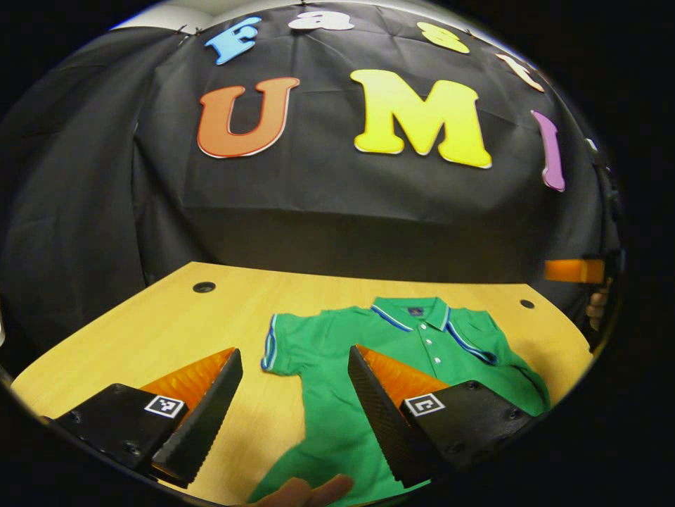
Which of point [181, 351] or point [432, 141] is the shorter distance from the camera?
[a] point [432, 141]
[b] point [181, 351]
[b] point [181, 351]
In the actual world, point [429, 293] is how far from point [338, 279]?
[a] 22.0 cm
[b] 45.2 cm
[a] 22.0 cm
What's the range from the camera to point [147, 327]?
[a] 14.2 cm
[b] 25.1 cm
[b] 25.1 cm
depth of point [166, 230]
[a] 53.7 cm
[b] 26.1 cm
[a] 53.7 cm
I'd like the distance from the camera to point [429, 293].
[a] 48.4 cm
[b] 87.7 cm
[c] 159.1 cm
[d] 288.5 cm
[a] 48.4 cm
